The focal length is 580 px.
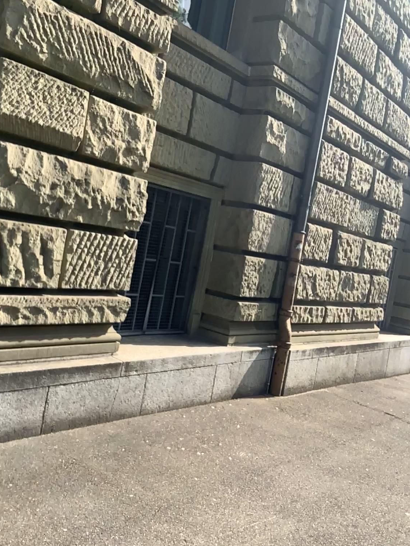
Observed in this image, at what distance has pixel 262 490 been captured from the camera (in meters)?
4.18

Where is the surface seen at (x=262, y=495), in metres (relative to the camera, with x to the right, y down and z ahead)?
(0.39, 1.52, 4.09)

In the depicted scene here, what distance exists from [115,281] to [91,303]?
1.03ft

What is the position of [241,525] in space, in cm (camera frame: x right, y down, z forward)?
(21, 152, 360)

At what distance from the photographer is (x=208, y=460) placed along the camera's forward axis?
14.6 feet

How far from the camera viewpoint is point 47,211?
4.10m

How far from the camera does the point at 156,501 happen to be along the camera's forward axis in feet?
11.9

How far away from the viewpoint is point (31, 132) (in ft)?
12.7

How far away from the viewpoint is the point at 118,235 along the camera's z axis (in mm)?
4748

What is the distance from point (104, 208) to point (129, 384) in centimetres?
149

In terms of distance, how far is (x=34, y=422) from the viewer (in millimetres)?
4181

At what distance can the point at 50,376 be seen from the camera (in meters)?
4.25

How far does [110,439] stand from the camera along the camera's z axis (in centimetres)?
439

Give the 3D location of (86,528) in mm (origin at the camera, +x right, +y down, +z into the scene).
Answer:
(-630, 1349, 3132)
